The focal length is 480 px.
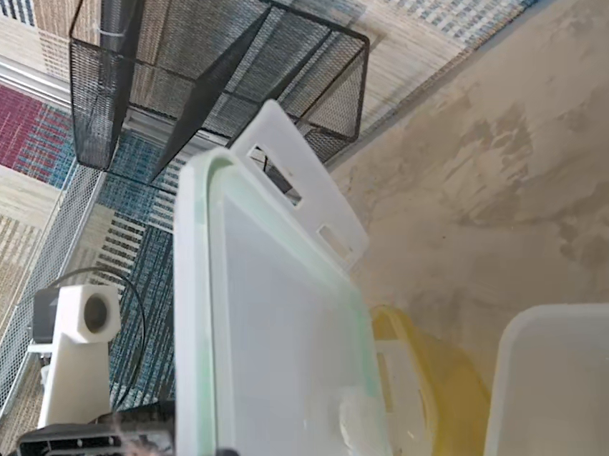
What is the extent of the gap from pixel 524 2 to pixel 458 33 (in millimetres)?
65

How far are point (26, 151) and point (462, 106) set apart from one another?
68.1 centimetres

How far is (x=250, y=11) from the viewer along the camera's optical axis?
0.54m

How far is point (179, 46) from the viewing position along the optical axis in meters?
0.65

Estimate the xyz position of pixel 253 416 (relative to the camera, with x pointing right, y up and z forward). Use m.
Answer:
(-0.015, -0.048, 0.134)

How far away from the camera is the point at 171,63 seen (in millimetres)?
684

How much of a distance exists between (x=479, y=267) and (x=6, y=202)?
70.8cm

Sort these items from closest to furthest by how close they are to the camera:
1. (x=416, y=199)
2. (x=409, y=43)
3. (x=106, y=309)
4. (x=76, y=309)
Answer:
(x=76, y=309) → (x=106, y=309) → (x=416, y=199) → (x=409, y=43)

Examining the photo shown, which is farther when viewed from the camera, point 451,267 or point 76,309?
point 451,267

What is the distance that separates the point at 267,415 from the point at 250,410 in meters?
0.01

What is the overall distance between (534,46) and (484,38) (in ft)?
0.36

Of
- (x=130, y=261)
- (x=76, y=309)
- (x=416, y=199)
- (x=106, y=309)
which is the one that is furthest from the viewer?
(x=130, y=261)

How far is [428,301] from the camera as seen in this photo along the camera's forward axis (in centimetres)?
46.1

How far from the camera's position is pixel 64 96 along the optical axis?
2.592ft

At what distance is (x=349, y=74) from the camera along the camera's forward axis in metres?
0.57

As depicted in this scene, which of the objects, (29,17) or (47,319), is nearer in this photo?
(47,319)

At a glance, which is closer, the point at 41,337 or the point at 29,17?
the point at 41,337

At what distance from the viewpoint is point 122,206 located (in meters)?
0.82

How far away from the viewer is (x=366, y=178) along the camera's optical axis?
668 mm

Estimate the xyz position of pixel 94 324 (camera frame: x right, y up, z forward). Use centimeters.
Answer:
(-12.3, -5.4, 26.7)

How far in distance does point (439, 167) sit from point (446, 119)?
0.176ft

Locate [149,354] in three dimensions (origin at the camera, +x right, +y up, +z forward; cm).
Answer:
(-26.3, -19.9, 78.6)

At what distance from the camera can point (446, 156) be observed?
510mm
